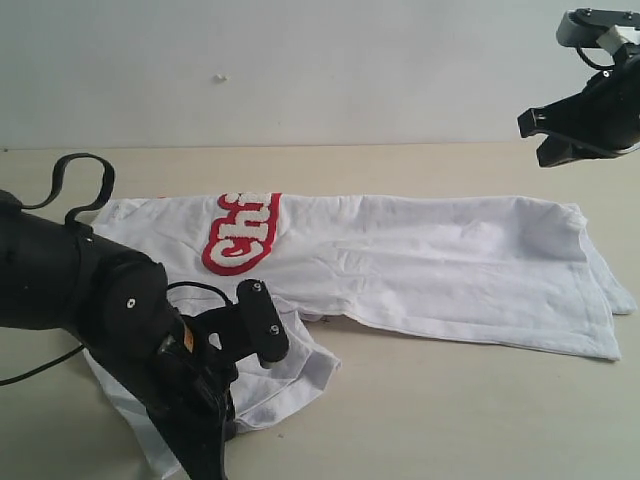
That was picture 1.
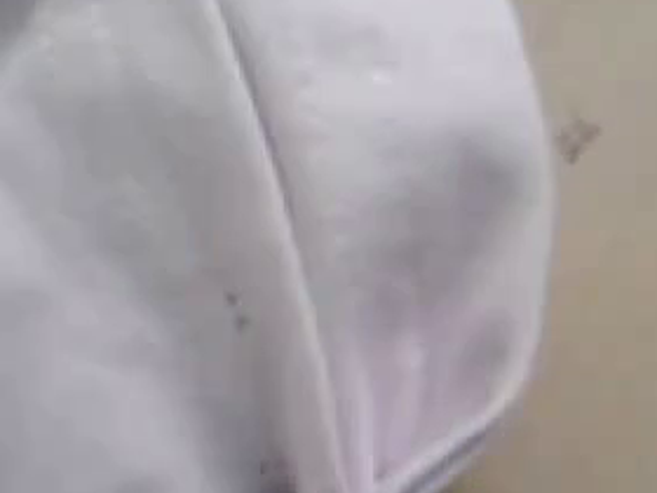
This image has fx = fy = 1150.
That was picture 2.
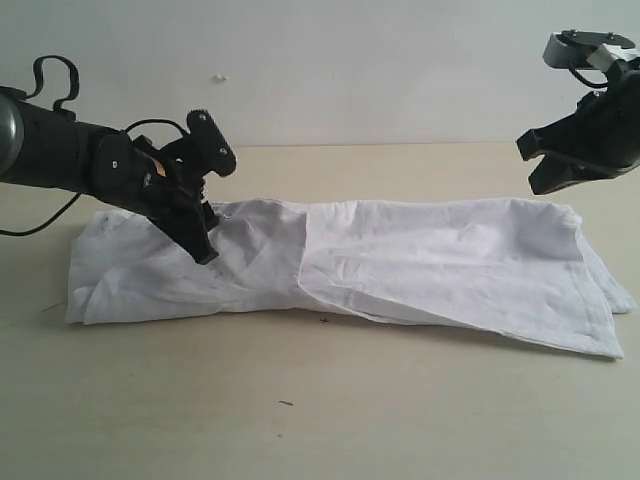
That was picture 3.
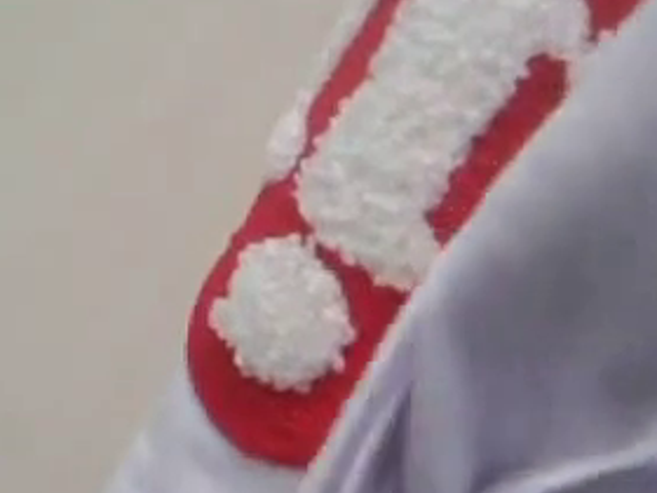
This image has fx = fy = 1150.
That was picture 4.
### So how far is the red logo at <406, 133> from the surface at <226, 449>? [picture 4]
53 millimetres

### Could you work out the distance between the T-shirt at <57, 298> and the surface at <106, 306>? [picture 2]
5 millimetres

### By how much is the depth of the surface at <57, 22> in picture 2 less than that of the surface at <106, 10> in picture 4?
108 millimetres

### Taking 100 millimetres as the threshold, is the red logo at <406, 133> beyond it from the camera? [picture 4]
yes

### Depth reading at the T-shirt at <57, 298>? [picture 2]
122 millimetres

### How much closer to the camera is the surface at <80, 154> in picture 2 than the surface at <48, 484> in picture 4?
91 millimetres

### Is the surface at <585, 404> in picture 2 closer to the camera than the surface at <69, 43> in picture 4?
yes

